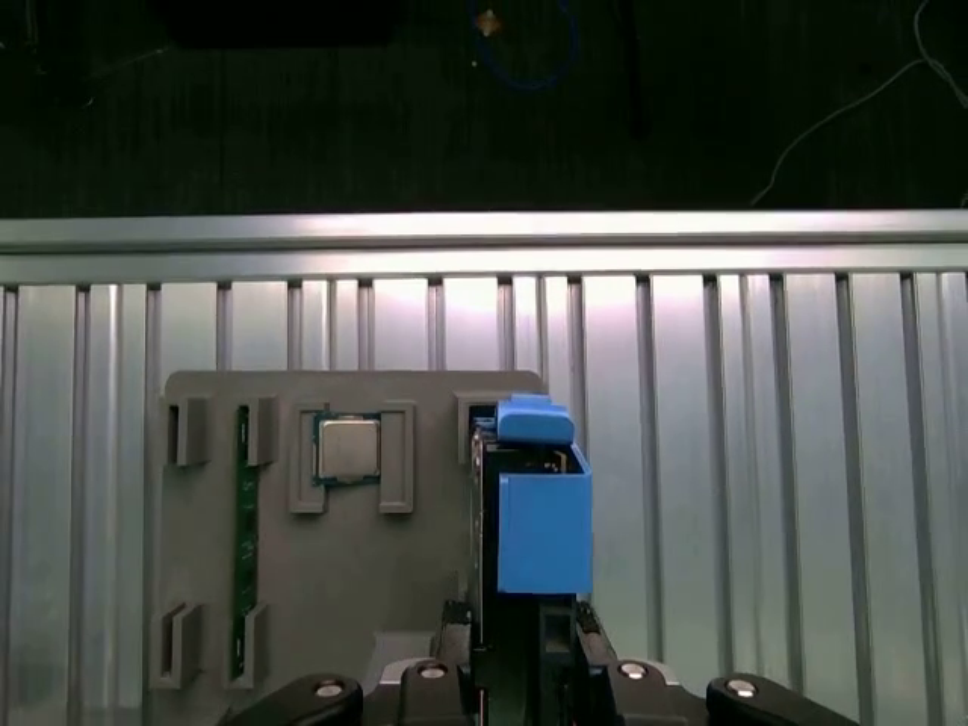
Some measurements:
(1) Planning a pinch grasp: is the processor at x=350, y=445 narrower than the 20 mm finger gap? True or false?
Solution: False.
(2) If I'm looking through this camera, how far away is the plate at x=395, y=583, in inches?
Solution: 12.6 in.
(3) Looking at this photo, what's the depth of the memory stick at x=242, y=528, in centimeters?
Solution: 30.2 cm.
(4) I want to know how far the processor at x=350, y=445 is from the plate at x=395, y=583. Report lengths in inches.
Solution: 3.1 in.
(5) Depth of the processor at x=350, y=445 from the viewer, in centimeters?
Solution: 31.5 cm.
